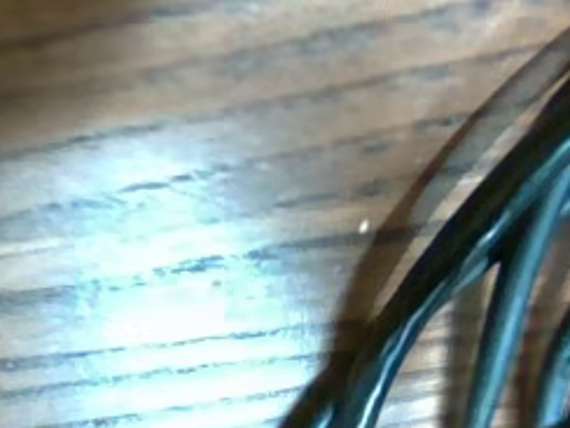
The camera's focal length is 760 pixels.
Q1. Is the point at column 501, row 31 less than 5 cm away from where the picture was taken? Format: JSON
A1. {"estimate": false}

Q2. Given 20 cm, is the point at column 241, row 148 nearer the camera than that? Format: JSON
A2. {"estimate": true}

Q3. What is the Euclidean distance between the point at column 554, row 108 and the point at column 106, row 286? In cm, please. Format: JSON
A3. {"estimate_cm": 5.0}

Q4. How far would I have to move to get from the point at column 426, row 230 to the point at column 384, row 148 in a straight line? In cm, please. Format: JSON
A4. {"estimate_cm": 1.3}

Q5. the depth at the point at column 554, row 108? In cm, please. Format: JSON
A5. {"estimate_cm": 7.9}

Q6. camera to the point at column 426, row 230 distance pls
In cm, please. Format: JSON
A6. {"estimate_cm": 8.9}

